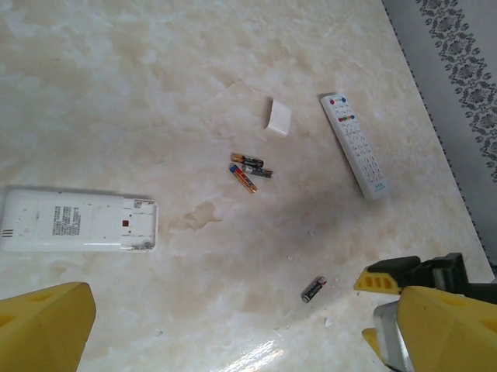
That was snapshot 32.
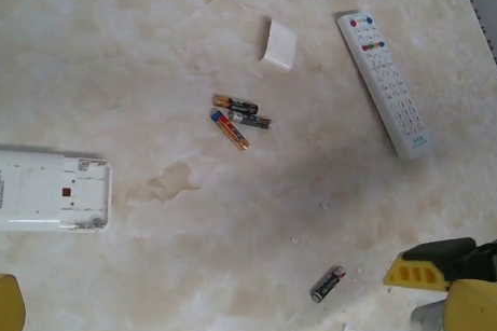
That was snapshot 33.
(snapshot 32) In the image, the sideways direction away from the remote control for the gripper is left.
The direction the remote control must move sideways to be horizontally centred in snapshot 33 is left.
